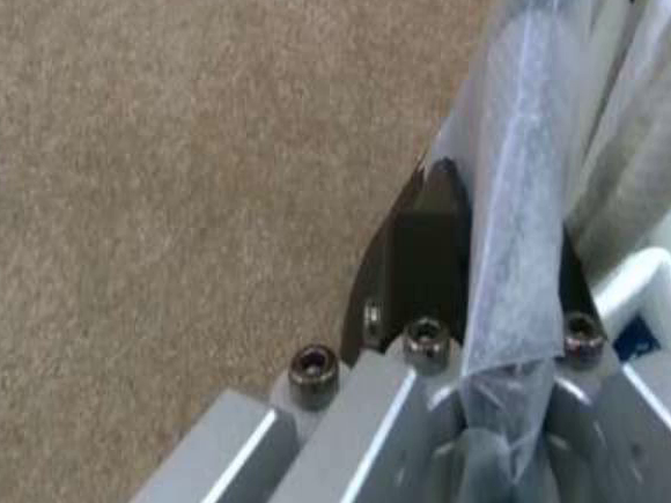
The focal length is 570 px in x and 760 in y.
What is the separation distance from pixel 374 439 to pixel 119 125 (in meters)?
0.35

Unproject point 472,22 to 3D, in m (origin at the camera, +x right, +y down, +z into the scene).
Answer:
(0.108, -0.136, 0.430)

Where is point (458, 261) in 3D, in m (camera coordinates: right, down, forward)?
(0.026, 0.002, 0.115)

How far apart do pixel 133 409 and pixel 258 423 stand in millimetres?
283

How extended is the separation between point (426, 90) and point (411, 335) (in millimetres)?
331

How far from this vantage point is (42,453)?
1.097ft

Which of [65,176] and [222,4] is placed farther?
[222,4]

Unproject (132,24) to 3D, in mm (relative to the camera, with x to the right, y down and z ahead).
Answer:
(-138, -118, 403)

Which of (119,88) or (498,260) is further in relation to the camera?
(119,88)

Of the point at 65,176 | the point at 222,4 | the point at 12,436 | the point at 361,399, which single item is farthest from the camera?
the point at 222,4

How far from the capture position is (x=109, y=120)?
386 mm

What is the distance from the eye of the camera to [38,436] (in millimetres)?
336

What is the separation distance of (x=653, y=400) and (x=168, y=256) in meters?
0.33

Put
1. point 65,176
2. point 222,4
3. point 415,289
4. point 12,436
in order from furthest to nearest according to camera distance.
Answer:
point 222,4 → point 65,176 → point 12,436 → point 415,289

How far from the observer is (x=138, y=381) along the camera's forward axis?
1.140ft

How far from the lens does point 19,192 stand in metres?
0.37

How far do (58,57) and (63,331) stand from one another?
139 millimetres

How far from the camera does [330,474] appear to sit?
0.07 meters

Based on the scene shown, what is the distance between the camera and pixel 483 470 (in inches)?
3.78

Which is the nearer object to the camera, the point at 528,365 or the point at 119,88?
the point at 528,365

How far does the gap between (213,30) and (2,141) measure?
139 mm

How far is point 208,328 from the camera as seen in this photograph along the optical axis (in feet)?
1.18

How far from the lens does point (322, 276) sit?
14.62 inches
